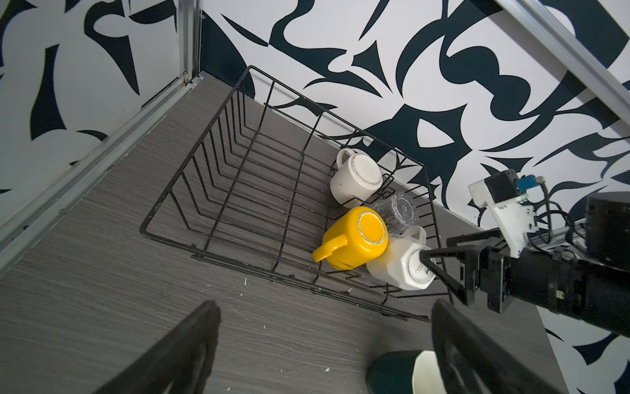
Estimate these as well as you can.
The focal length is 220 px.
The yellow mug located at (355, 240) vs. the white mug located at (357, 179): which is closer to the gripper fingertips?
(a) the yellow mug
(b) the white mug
(a) the yellow mug
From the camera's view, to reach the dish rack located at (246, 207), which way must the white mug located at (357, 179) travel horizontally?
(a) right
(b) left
(b) left
